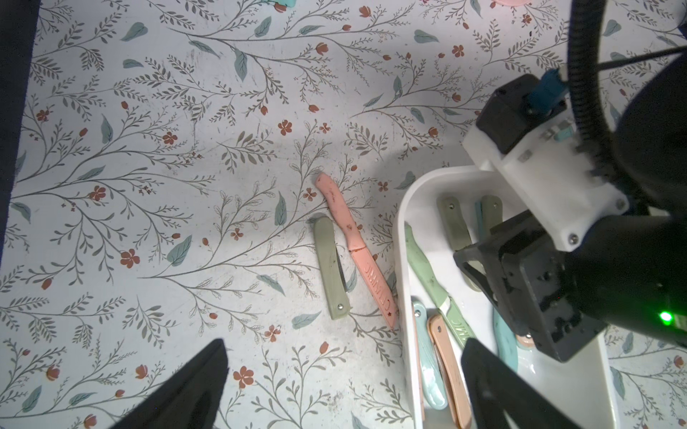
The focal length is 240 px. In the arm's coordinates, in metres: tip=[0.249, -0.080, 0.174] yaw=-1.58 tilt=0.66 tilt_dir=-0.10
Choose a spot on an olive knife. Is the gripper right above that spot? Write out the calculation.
Olive knife: at (329, 267)
Going straight down, the gripper lands at: (332, 296)
Offset right in the image ≈ -0.003 m
Offset up in the image ≈ 0.027 m
Image right, in the arm's axes = (cos(yaw), sin(yaw)) = (cos(-1.58), sin(-1.58)) = (-0.009, -1.000)
Image up, in the arm's axes = (-sin(yaw), cos(yaw)) = (1.000, -0.009)
Move = offset right × image right + offset up × image up = -0.003 × (-0.009, -1.000) + 0.027 × (1.000, -0.009) = (0.027, 0.003) m
Goal = tip + move = (0.249, -0.080) + (0.027, 0.003) = (0.276, -0.077) m
Length of the move = √(0.027² + 0.003²) = 0.027 m
Lined up (within 0.02 m)? 0.027 ≥ 0.02, so no
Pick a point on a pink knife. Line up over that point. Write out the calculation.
Pink knife: at (349, 237)
Going straight down, the gripper lands at: (332, 296)
Offset right in the image ≈ 0.017 m
Offset up in the image ≈ 0.056 m
Image right, in the arm's axes = (cos(yaw), sin(yaw)) = (cos(-1.58), sin(-1.58)) = (-0.009, -1.000)
Image up, in the arm's axes = (-sin(yaw), cos(yaw)) = (1.000, -0.009)
Move = offset right × image right + offset up × image up = 0.017 × (-0.009, -1.000) + 0.056 × (1.000, -0.009) = (0.056, -0.018) m
Goal = tip + move = (0.249, -0.080) + (0.056, -0.018) = (0.305, -0.098) m
Length of the move = √(0.056² + (-0.018)²) = 0.059 m
Lined up to begin with (within 0.02 m)? 0.059 ≥ 0.02, so no
